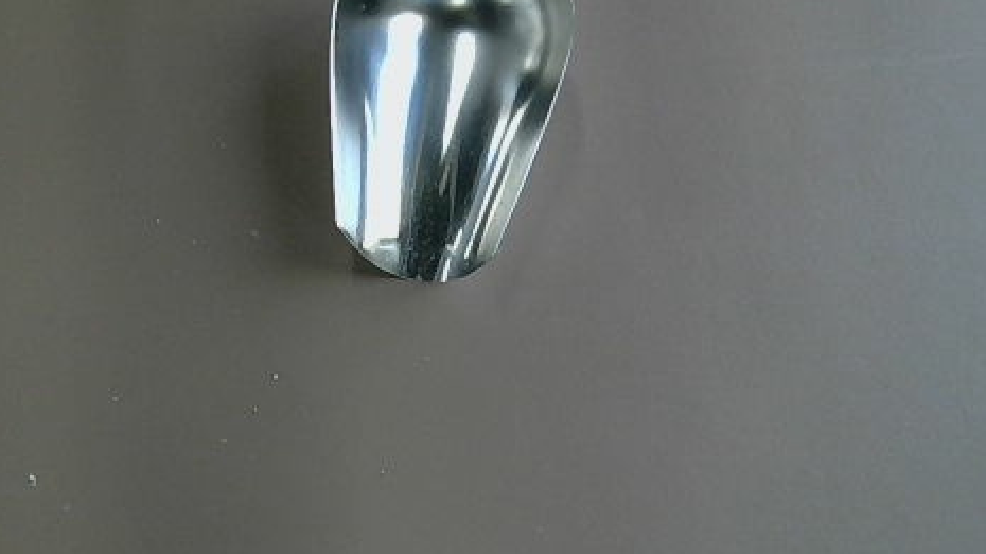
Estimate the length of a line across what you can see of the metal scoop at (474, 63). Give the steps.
Real span ≈ 9.5 cm
Edges: (331, 63), (567, 63)
Apparent span = 567 − 331 = 236 px
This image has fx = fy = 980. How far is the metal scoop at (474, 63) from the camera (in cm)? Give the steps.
Distance from the camera = focal length × real span ÷ apparent span = 980 × 9.5 ÷ 236 = 39.4 cm
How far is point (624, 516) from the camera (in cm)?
40.4
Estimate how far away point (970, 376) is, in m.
0.402
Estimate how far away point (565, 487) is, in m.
0.407
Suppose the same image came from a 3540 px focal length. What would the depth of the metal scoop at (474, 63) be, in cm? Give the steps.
Distance from the camera = focal length × real span ÷ apparent span = 3540 × 9.5 ÷ 236 = 142.5 cm
